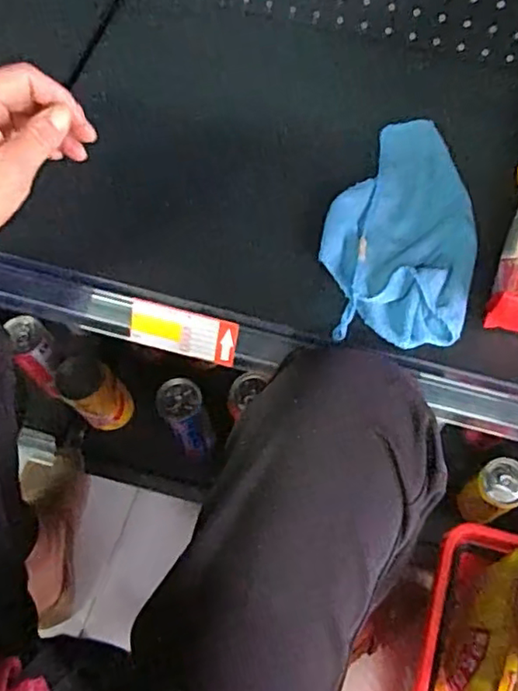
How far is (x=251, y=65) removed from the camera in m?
0.692

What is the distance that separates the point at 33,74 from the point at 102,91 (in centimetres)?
31.4

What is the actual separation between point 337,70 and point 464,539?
1.673 feet

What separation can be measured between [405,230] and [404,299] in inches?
3.04

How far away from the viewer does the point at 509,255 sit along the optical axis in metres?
0.451

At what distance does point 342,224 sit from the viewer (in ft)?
1.725

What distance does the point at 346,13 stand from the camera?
0.623 metres

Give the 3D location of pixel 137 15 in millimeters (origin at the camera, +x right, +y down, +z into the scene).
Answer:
(-119, -338, 676)

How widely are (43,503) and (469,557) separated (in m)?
0.540

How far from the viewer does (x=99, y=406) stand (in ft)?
2.457

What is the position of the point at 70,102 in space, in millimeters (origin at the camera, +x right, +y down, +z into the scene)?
(-126, -165, 451)

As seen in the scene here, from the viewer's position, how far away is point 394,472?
0.393 meters

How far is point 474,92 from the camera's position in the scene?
62.4cm

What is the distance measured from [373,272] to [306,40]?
11.78 inches

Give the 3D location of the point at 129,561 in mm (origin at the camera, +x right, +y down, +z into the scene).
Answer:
(-163, 286, 786)

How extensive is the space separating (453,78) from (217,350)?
1.251ft

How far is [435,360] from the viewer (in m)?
0.486

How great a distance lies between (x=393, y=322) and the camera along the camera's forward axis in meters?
0.486
